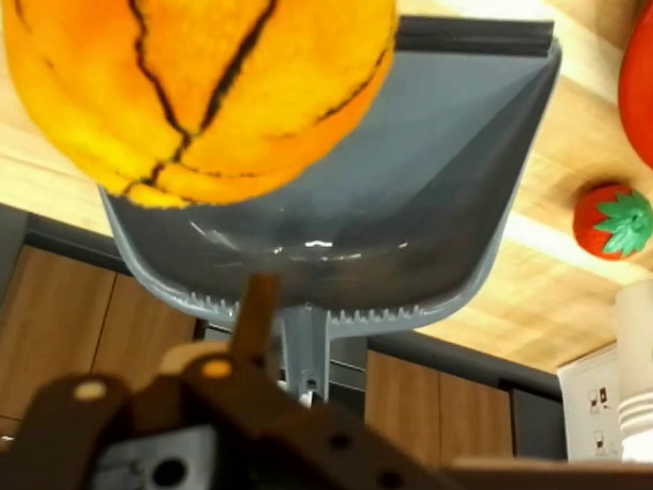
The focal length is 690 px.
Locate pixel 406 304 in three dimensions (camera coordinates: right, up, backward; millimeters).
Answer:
(48, -36, -413)

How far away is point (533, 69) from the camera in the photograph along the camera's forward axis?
31.6 cm

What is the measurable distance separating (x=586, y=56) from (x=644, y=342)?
0.25m

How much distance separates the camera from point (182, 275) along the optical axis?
0.42 metres

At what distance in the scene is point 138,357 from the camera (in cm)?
217.9

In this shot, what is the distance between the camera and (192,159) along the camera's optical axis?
22.7cm

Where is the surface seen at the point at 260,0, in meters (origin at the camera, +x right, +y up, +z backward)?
(-0.019, 0.071, -0.198)

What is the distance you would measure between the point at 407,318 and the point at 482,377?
2.11m

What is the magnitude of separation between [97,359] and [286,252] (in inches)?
71.67

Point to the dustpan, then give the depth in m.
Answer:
[402,187], 0.412 m

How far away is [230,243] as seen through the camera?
1.509ft

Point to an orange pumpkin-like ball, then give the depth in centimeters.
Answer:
(195,37), 19.9 centimeters

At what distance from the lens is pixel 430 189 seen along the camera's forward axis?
409 mm

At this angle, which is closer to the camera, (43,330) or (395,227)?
(395,227)

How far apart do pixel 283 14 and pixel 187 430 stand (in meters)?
0.13

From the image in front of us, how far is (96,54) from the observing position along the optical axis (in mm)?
201

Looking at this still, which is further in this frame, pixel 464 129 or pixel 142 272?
pixel 142 272

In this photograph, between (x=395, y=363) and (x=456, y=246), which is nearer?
(x=456, y=246)

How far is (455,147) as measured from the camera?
0.38 meters
